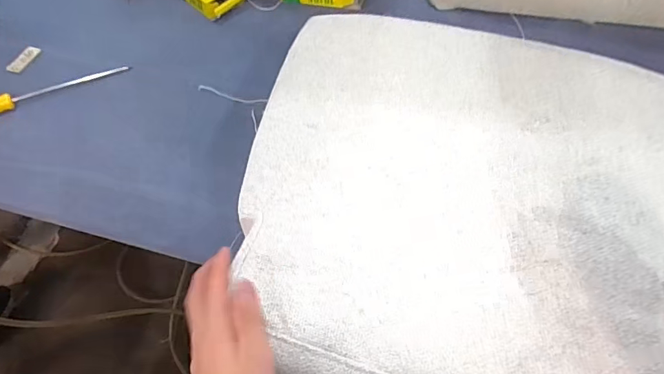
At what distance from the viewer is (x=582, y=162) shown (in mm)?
528

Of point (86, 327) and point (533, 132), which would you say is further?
point (86, 327)

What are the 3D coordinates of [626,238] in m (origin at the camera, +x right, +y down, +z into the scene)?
(0.286, 0.050, 0.480)

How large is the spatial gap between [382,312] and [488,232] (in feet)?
0.458

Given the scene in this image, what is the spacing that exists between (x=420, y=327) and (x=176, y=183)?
35.7 centimetres

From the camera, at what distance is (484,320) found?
1.377 ft

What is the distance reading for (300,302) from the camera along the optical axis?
1.359 ft

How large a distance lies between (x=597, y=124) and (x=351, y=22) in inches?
13.21

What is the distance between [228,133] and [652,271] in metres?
0.506

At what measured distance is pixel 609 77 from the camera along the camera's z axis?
0.617 m

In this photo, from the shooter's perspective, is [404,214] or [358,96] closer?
[404,214]

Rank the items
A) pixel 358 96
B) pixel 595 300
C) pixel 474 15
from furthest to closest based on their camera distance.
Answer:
pixel 474 15 → pixel 358 96 → pixel 595 300

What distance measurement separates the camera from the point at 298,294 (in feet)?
1.375

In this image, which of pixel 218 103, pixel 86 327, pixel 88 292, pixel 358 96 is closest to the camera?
pixel 358 96

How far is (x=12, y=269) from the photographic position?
1.280 meters

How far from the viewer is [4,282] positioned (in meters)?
1.254

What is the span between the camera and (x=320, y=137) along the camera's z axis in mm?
530

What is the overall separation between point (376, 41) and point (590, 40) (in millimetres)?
450

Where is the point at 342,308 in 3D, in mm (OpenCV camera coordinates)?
(8, 108, 413)

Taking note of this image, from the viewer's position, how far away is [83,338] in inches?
45.66

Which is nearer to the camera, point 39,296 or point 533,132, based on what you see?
point 533,132

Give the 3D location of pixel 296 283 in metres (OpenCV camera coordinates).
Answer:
(-0.034, 0.089, 0.425)

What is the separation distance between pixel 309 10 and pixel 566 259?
58.3 centimetres
